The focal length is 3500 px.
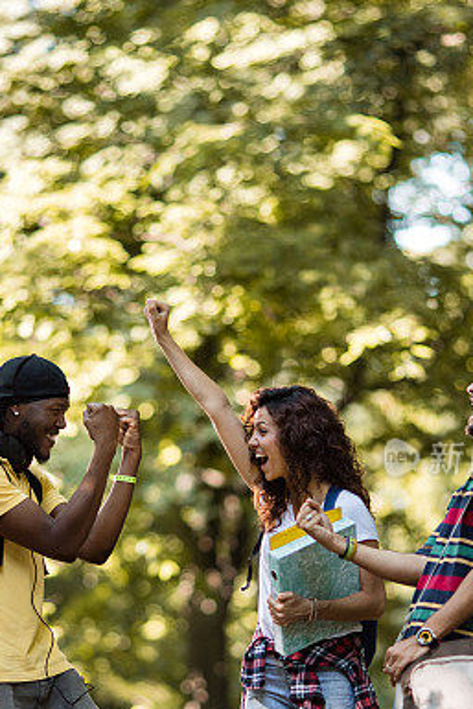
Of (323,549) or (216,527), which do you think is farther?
(216,527)

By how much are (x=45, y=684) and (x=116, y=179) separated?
10011 mm

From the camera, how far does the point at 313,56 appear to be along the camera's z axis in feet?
76.2

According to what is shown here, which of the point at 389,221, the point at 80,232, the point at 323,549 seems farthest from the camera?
the point at 389,221

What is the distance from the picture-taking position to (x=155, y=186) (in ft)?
74.6

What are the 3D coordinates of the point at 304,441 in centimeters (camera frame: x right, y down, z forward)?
(24, 30, 1224)

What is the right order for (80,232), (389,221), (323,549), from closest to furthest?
(323,549)
(80,232)
(389,221)

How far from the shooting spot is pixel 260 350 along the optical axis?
2355cm

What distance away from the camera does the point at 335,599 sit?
11909 mm

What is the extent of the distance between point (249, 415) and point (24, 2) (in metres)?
11.7

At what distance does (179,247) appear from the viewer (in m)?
21.7

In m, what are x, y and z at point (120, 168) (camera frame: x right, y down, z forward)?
(-0.72, -1.16, 21.89)

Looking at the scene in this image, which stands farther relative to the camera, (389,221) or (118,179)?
(389,221)

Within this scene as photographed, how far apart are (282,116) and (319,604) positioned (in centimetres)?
1056

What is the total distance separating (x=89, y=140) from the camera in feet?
75.4

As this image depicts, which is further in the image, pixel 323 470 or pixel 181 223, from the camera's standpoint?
pixel 181 223

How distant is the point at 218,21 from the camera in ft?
75.0

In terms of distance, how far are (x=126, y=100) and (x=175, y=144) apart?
169cm

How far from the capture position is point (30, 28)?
23.9m

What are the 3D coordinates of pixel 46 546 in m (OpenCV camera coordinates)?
(-0.63, 0.63, 11.56)

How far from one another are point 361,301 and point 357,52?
6.47ft

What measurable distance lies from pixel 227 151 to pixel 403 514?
28.2ft

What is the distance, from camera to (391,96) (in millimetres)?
25398
